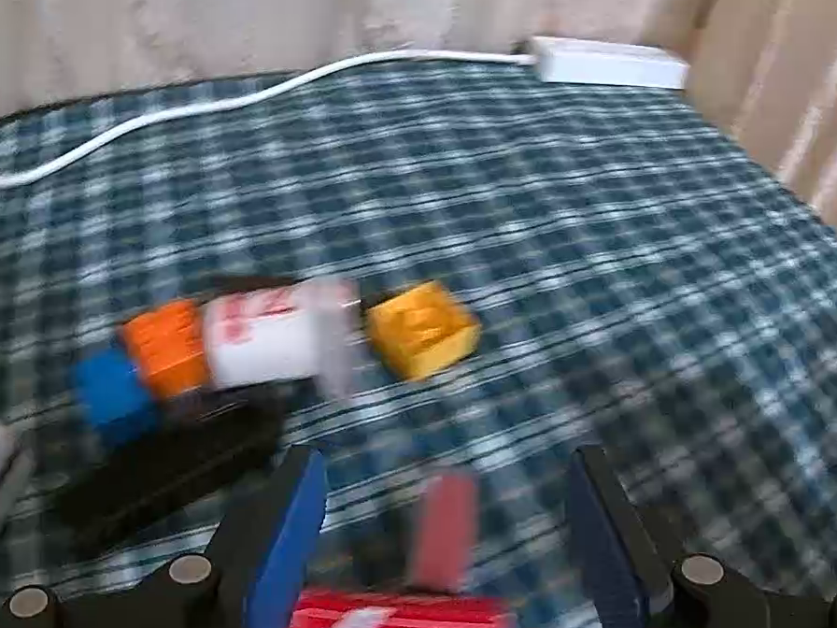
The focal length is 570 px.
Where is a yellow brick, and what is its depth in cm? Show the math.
Pixel: (421, 332)
Edges: (379, 353), (463, 308)
Size in pixels = √((463 - 379)² + (353 - 308)²) = 95 px
Actual size ≈ 4.0 cm
Distance = focal length × actual size / size in pixels = 570 × 4.0 / 95 = 24.0 cm
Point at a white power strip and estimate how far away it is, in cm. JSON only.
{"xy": [588, 62], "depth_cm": 47.4}
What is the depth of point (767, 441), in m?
0.242
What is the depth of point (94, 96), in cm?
35.1
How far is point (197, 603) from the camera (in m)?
0.067
